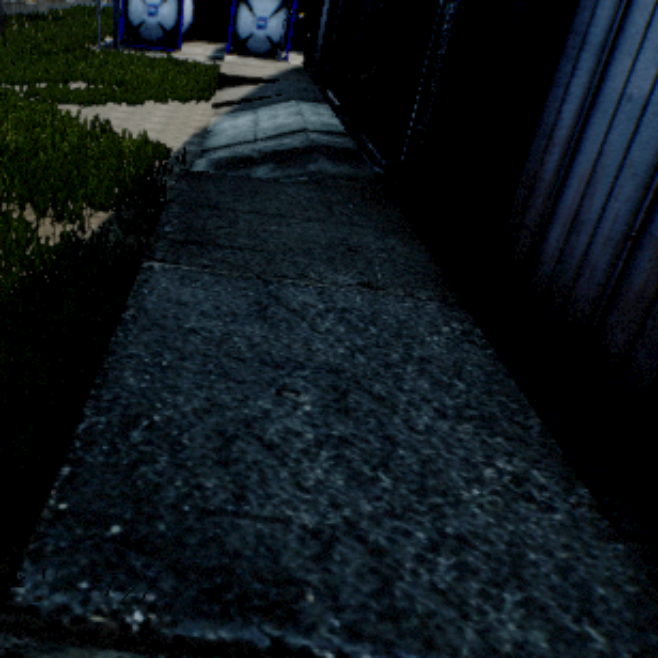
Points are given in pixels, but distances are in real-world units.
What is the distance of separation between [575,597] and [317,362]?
2355 millimetres

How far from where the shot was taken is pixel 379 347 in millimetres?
5647

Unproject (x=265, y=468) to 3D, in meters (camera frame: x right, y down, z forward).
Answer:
(-0.38, 0.81, 3.87)

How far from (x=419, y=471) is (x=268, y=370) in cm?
133

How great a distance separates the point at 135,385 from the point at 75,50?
26.5 meters

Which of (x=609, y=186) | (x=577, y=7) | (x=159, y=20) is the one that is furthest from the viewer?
(x=159, y=20)

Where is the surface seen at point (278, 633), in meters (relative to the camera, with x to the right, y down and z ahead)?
(-0.23, 1.30, 2.85)

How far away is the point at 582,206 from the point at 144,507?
4158mm

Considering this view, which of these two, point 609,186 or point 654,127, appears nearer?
point 654,127

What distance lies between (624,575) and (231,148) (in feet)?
39.5

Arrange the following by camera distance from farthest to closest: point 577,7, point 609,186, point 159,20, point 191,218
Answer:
point 159,20
point 191,218
point 577,7
point 609,186

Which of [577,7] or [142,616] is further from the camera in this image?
[577,7]

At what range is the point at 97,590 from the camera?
2.80 metres

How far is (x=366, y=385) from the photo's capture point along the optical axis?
5.02m

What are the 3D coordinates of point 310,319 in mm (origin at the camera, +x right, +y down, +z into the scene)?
(-199, -66, 5892)

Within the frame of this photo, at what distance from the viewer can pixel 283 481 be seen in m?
3.80

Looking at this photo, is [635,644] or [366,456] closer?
[635,644]

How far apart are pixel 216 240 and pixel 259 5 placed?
28926 mm

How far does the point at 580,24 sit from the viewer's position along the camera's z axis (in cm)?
632

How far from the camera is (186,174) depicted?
9.71 meters

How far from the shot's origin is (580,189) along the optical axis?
5.88 m

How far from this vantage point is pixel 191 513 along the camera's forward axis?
339cm

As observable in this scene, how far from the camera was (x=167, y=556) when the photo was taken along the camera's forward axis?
10.1ft
